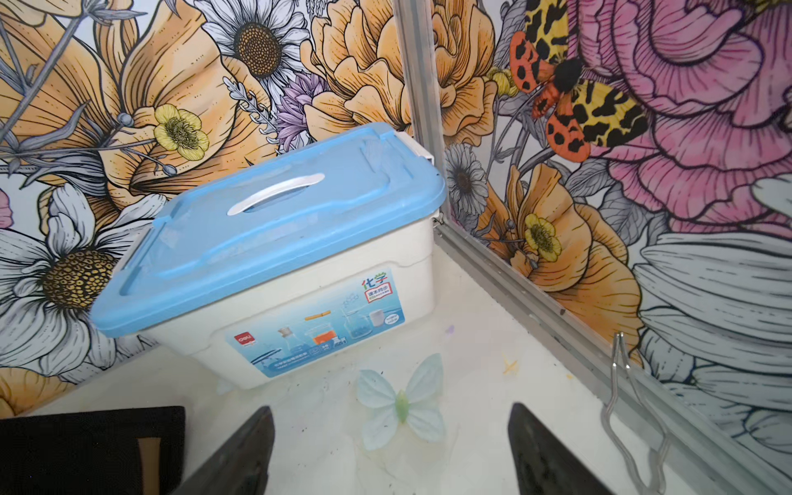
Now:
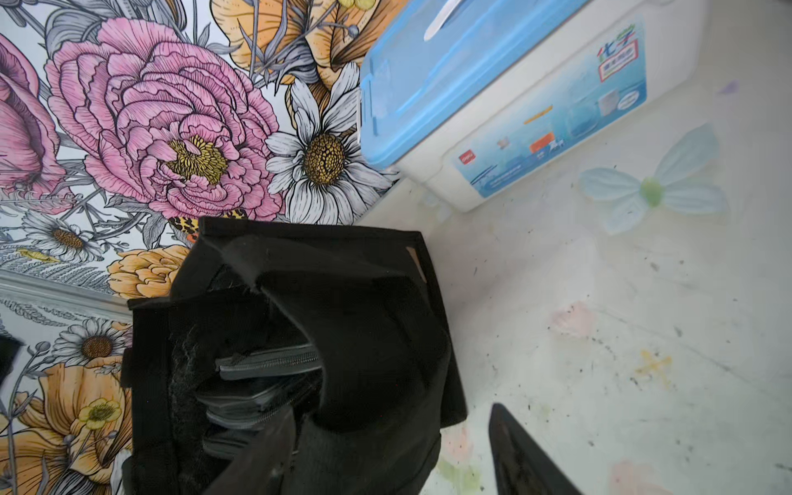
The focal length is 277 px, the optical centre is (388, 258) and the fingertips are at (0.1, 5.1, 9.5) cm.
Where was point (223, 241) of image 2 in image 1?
out of view
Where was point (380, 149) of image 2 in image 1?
[117, 313]
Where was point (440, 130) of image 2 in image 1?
[201, 312]
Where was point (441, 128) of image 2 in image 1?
[203, 311]
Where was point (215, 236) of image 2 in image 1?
out of view
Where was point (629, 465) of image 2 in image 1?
out of view
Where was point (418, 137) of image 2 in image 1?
[172, 313]
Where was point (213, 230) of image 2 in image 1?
out of view
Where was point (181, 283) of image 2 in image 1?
out of view
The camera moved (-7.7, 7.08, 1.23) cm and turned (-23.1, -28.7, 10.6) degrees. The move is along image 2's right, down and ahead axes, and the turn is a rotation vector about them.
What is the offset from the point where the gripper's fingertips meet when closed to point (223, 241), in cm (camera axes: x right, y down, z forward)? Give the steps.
Same point in image 1: out of view, so can't triangulate
Estimated depth ≈ 19.7 cm
Right of the camera = (x - centre x) * depth / focal length = (223 - 388) * 19.7 / 277 = -11.7 cm
Down from the camera = (y - centre y) * depth / focal length = (241 - 258) * 19.7 / 277 = -1.2 cm
From the fingertips = (right, down, depth) - fingertips = (-11.7, -1.2, 19.7) - (0.1, 5.1, 9.5) = (-11.8, -6.3, 10.2) cm
If I closed now, would that point be between the fingertips? no
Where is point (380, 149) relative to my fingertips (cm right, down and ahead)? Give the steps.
Same point in image 1: (117, 313)
Lens distortion: small, but non-square pixels can throw off triangulation
Estimated depth ≈ 30.0 cm
Right of the camera ≈ -0.9 cm
Down from the camera ≈ -11.0 cm
From the fingertips = (right, down, depth) - fingertips = (-0.9, -11.0, 30.0) - (0.1, 5.1, 9.5) = (-1.0, -16.1, 20.5) cm
If I closed now, would that point be between the fingertips? no
